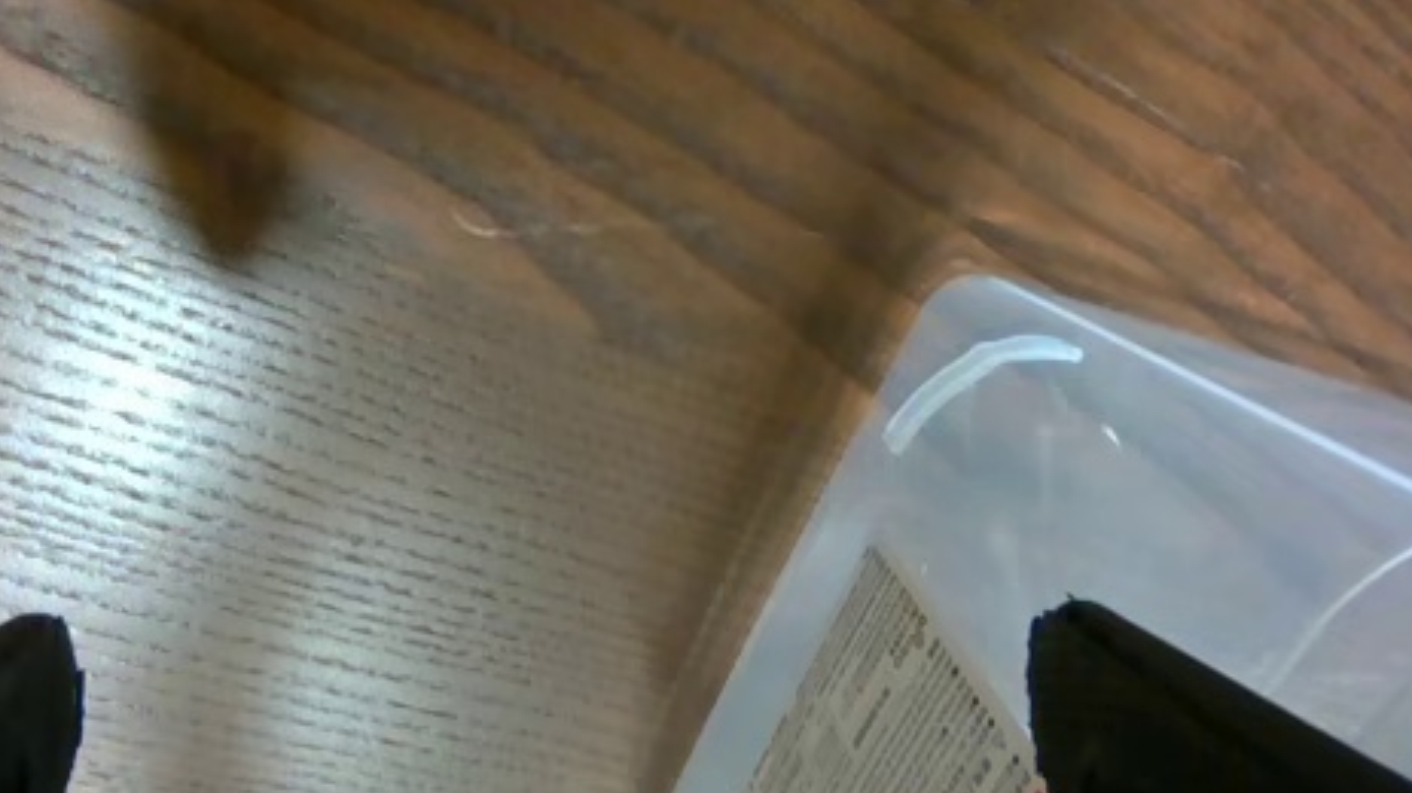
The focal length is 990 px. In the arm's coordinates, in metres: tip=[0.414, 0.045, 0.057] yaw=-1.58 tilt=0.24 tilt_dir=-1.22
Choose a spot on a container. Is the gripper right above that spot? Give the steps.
Container: at (1099, 459)
Where the gripper would land: (484, 367)
Gap right in the image ≈ 0.118 m
Gap up in the image ≈ -0.030 m
Image right, in the arm's axes = (cos(yaw), sin(yaw)) = (cos(-1.58), sin(-1.58)) = (-0.009, -1.000)
Image up, in the arm's axes = (-sin(yaw), cos(yaw)) = (1.000, -0.009)
Move = gap right × image right + gap up × image up = 0.118 × (-0.009, -1.000) + (-0.030) × (1.000, -0.009) = (-0.031, -0.118) m
New position = tip + move = (0.414, 0.045) + (-0.031, -0.118) = (0.383, -0.073) m
Distance to move = √((-0.031)² + (-0.118)²) = 0.122 m
Lined up (within 0.02 m)? 0.122 ≥ 0.02, so no
